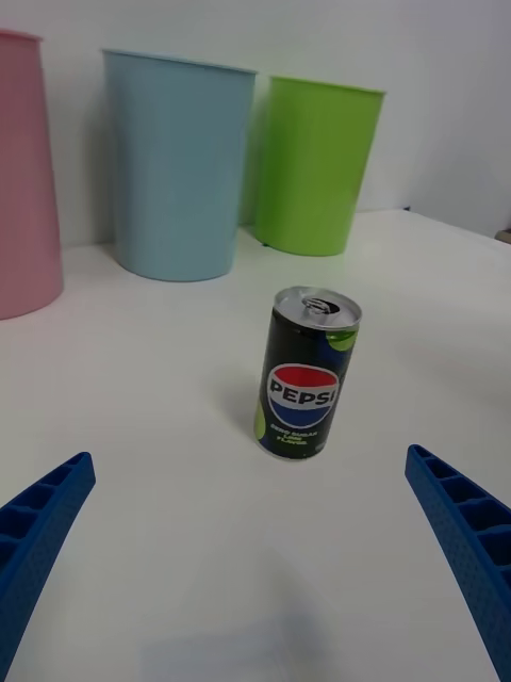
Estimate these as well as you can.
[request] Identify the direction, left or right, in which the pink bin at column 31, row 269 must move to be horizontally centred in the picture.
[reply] Right.
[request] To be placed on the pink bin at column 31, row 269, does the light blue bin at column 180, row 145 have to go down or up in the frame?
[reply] Down.
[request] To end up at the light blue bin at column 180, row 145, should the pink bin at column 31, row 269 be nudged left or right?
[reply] Right.
